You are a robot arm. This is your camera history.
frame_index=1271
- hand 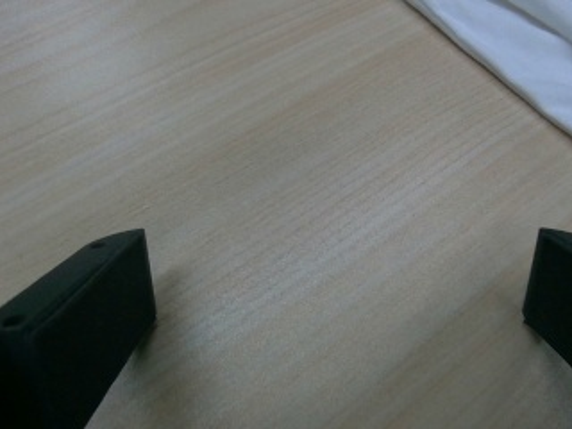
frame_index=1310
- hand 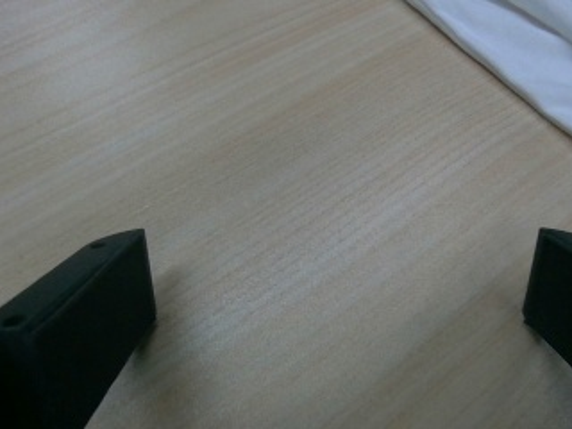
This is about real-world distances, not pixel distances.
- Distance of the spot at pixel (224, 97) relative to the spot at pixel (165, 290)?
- Around 0.067 m
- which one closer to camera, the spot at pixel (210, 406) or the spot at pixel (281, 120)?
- The spot at pixel (210, 406)
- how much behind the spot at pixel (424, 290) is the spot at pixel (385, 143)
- Around 0.022 m
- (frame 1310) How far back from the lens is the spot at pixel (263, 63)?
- Around 0.139 m
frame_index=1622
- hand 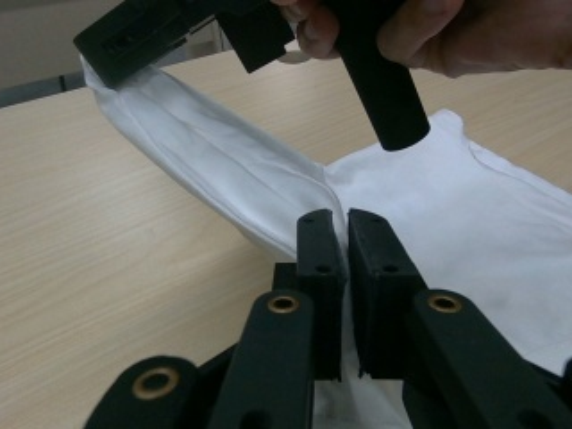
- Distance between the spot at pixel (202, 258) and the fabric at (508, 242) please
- Around 0.216 m
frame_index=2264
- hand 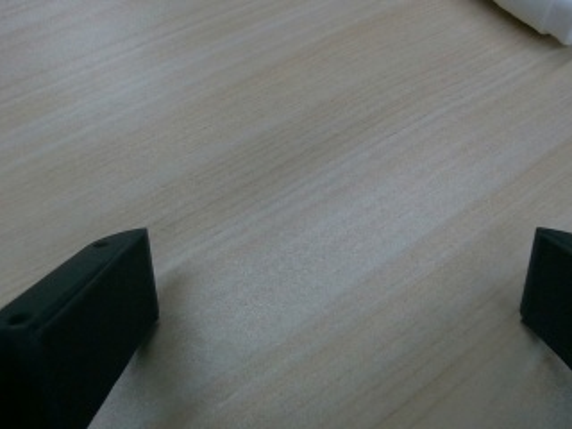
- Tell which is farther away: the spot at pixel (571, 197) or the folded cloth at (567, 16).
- The folded cloth at (567, 16)
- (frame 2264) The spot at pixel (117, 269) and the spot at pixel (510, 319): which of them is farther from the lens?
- The spot at pixel (510, 319)
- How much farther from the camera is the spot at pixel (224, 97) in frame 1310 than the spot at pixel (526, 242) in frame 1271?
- 0.029 m
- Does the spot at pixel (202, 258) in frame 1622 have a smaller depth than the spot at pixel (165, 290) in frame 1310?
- No
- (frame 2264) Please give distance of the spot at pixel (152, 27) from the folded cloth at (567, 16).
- Around 0.153 m
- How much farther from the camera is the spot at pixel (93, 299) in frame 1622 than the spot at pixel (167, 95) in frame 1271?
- 0.123 m
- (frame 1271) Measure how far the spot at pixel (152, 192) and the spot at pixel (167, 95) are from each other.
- Around 0.038 m
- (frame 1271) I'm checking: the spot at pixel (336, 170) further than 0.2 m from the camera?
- No
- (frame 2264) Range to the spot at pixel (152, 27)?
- Around 0.151 m
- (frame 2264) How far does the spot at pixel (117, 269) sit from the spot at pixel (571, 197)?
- Around 0.122 m
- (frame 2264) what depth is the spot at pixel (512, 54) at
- Around 0.138 m
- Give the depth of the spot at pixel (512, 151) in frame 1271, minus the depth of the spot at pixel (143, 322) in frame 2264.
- 0.036 m
